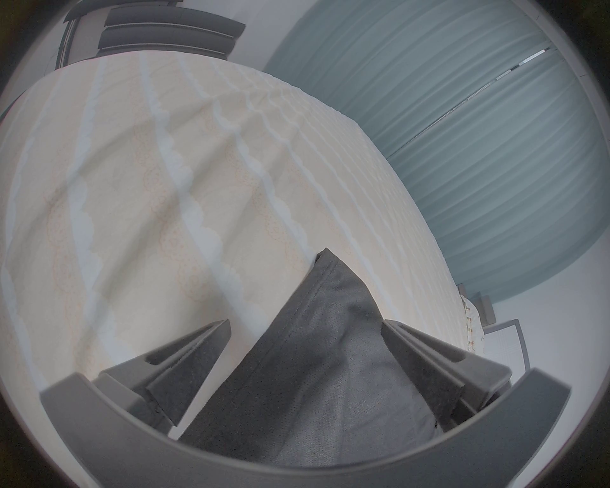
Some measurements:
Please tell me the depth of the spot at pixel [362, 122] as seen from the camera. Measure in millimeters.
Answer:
approximately 1076 mm
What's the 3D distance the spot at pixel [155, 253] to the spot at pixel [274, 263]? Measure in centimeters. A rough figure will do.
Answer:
approximately 8 cm
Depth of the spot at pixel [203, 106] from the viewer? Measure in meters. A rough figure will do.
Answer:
approximately 0.14 m
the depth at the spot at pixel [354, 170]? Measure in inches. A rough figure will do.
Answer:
approximately 14 in
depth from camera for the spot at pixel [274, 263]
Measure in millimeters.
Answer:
approximately 125 mm
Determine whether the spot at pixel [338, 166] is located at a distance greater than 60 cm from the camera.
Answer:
no
